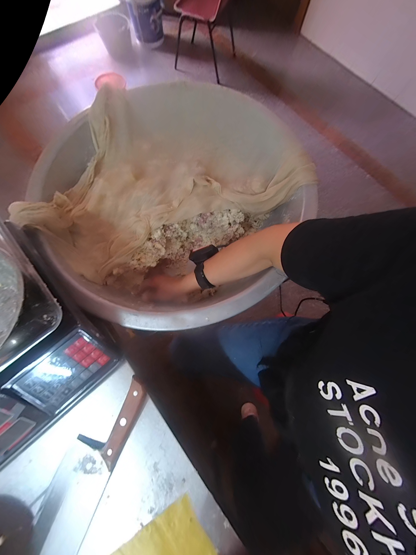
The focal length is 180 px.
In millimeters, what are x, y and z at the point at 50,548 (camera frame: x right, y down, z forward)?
(-236, 407, 276)

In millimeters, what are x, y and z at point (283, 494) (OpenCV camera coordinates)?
(277, 793, 671)

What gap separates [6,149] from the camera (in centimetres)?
139.6

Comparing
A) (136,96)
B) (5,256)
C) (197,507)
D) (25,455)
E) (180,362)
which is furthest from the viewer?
(180,362)

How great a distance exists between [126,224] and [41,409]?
1.197ft

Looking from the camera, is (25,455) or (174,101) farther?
(174,101)

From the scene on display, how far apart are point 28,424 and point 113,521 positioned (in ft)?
0.662

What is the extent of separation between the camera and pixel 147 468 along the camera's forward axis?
1.015 ft

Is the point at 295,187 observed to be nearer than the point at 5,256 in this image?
No

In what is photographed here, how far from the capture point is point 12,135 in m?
1.400

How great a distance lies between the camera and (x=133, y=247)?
0.417m

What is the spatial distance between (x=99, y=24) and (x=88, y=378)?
8.446 feet

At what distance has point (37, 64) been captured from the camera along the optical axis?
157.8cm

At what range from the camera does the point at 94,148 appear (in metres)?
0.510

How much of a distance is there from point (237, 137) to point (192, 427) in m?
1.061

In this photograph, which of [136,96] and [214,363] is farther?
[214,363]

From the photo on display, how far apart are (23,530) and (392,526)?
0.559 metres

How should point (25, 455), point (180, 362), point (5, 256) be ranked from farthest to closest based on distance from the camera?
point (180, 362), point (25, 455), point (5, 256)

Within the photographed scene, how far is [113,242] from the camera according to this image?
41.9 cm

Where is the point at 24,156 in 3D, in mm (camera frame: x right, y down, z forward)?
(-1477, -974, 1473)

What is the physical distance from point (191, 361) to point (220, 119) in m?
1.009

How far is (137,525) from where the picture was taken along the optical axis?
288 mm

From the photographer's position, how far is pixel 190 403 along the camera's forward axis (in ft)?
2.753
